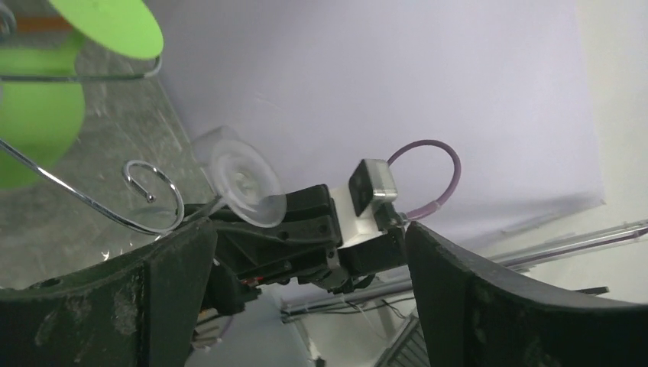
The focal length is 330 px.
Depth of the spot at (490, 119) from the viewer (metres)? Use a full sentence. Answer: The spot at (490, 119) appears at a camera distance of 0.74 metres.
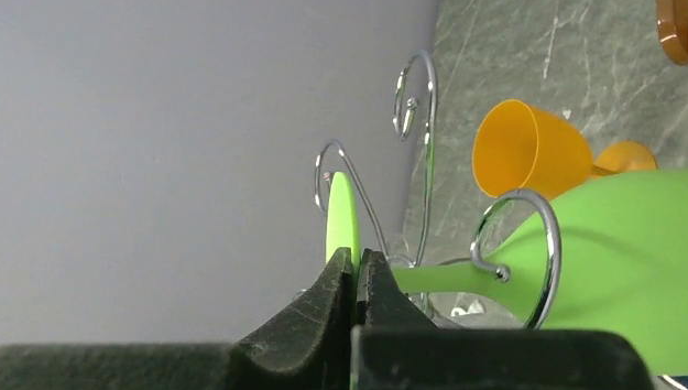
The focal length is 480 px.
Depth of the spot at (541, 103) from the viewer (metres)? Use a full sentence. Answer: The spot at (541, 103) appears at a camera distance of 0.58 metres.
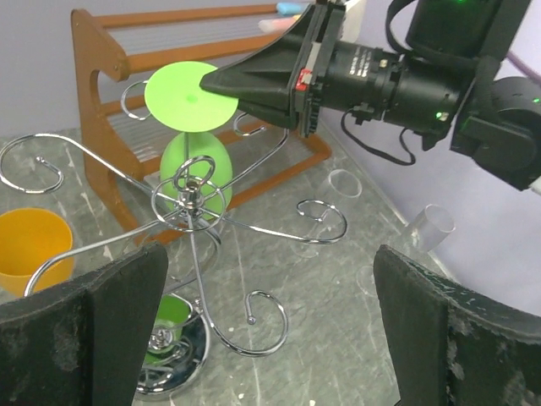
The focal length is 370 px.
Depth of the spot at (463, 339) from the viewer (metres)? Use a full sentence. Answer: The spot at (463, 339) appears at a camera distance of 0.07 metres.
